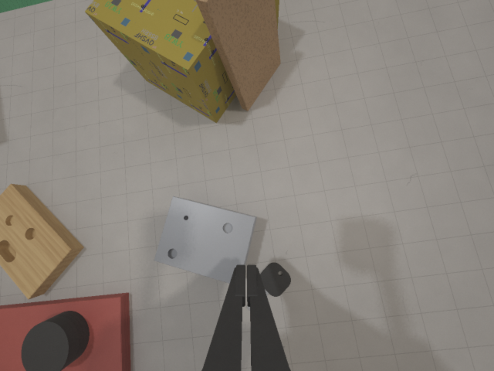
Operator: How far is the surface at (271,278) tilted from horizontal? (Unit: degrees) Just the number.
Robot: 0
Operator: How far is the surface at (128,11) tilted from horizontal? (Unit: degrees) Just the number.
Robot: 0
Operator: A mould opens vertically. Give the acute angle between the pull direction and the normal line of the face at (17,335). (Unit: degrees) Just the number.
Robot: 0
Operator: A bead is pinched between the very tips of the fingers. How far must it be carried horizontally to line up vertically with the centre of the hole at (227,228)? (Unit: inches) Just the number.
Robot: 1.2
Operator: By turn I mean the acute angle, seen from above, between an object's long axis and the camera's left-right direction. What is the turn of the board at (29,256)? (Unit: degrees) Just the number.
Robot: 39
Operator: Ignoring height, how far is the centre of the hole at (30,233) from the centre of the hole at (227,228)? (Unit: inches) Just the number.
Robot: 8.0
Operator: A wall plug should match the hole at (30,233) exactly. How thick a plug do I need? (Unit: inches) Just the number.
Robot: 0.5
